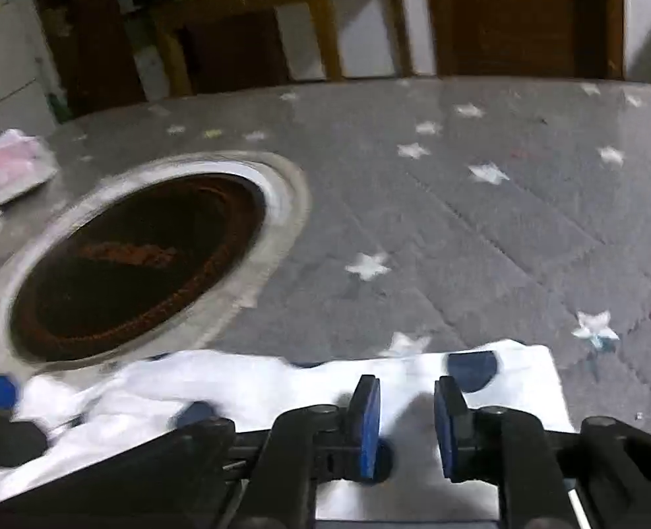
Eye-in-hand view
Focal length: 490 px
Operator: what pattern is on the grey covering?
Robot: it has white stars scattered over it.
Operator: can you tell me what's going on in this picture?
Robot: a black two-fingered gripper is over a white cloth with dark spots, on a grey star-patterned surface with a round dark object set in a pale ring off to the left.
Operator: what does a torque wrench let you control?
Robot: it lets you control how tightly a bolt or nut gets turned.
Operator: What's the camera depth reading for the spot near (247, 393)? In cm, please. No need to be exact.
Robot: About 16 cm.
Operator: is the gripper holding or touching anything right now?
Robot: maybe the white spotted cloth
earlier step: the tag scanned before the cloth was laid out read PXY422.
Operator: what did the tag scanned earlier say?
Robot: the tag read PXY422.
